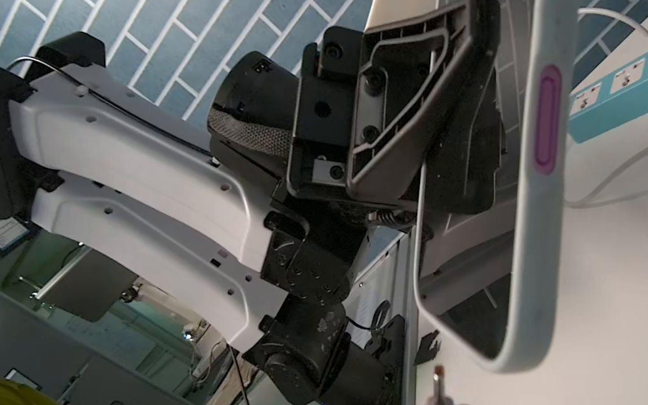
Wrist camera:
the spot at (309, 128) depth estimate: 7 in.
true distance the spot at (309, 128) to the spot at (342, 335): 12 in.
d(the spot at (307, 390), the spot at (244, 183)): 8 in.
